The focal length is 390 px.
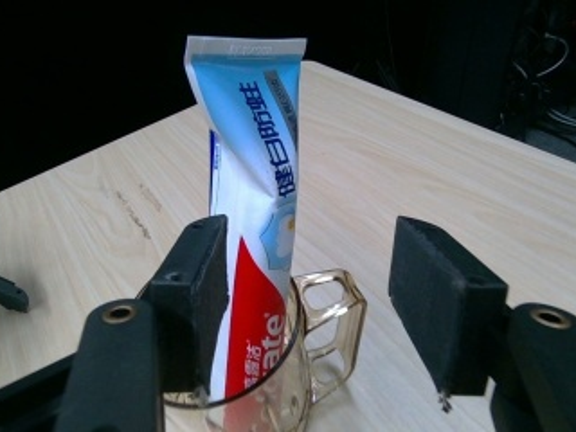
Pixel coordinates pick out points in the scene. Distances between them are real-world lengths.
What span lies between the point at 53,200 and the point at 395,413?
1.259ft

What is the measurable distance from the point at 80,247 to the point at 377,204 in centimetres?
27.0

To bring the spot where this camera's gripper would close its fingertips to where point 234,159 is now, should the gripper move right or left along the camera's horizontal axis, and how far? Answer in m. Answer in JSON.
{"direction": "left", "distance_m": 0.024}

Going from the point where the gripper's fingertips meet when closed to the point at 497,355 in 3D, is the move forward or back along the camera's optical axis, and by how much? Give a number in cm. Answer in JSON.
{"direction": "back", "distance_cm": 4.4}

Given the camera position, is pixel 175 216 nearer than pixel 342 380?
No

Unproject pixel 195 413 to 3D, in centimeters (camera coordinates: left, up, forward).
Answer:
(3.3, -7.1, 13.8)

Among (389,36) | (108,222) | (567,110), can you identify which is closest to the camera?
(108,222)

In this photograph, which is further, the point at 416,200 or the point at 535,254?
the point at 416,200

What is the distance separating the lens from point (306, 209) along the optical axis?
0.350 meters

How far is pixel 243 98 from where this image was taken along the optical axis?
0.467 ft

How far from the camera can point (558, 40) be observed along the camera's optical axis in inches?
49.63

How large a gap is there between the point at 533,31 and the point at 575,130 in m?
0.415

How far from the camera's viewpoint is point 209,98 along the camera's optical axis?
13.9cm

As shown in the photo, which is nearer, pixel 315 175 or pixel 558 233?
pixel 558 233

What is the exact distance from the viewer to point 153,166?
1.395ft

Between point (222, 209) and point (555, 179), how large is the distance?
0.313m

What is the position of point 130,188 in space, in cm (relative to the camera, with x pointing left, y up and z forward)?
(16.6, 2.9, 40.4)

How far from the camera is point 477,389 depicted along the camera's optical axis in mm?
76

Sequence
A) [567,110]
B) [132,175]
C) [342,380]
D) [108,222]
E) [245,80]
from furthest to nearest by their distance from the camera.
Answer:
[567,110] > [132,175] > [108,222] > [342,380] > [245,80]

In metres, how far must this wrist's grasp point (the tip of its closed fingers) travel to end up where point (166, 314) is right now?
0.051

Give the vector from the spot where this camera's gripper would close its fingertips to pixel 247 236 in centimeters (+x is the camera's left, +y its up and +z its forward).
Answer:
(1.9, -0.1, 3.4)

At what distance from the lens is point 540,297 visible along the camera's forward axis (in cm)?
26.2

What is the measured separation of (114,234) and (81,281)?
5.3 centimetres

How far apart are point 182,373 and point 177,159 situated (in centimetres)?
38.4

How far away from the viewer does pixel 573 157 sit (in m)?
1.303

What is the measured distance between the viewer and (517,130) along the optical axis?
52.79 inches

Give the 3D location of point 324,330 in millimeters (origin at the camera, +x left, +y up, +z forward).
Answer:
(-25, -77, 265)
